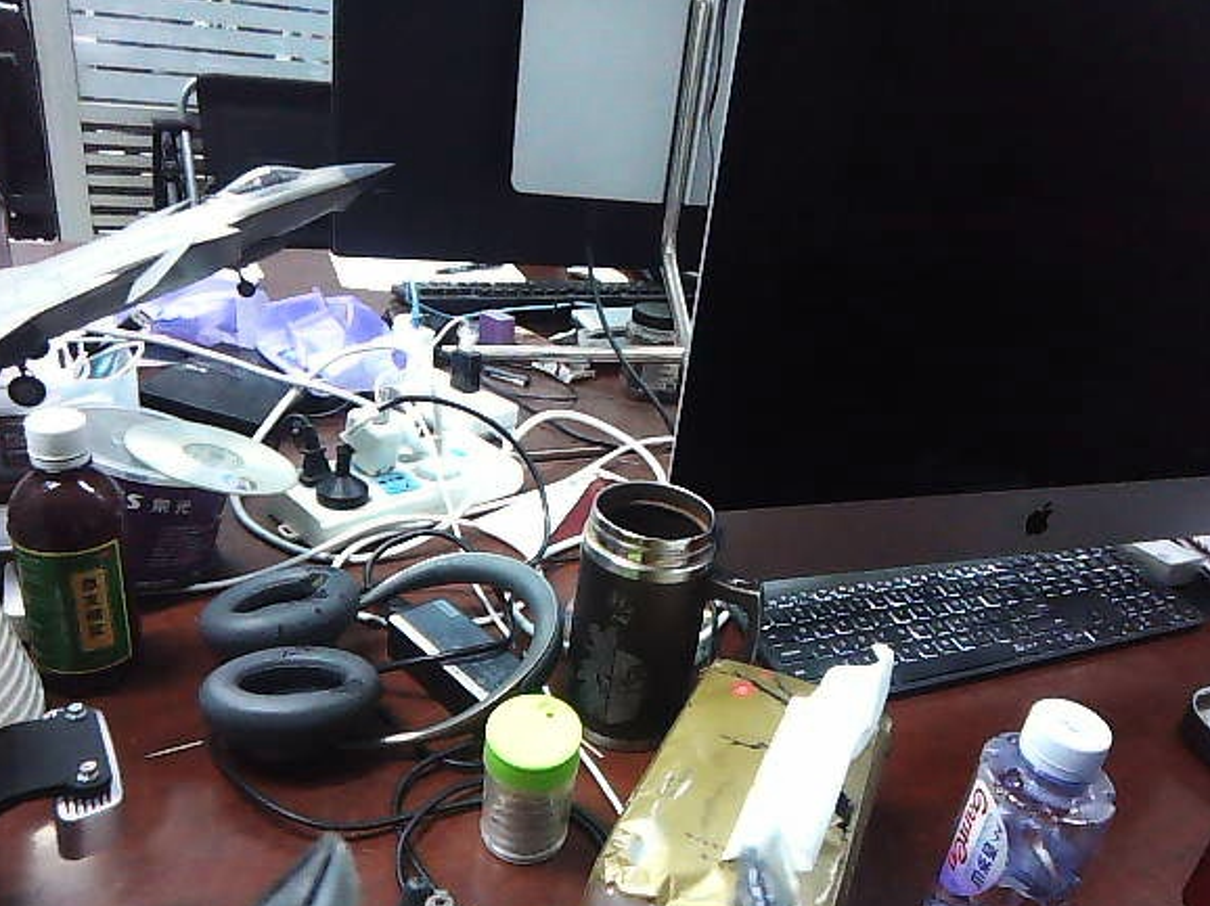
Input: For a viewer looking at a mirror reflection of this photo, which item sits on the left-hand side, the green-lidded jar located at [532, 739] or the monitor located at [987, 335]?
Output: The monitor.
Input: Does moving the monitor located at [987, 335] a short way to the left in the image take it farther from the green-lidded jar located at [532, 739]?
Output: No.
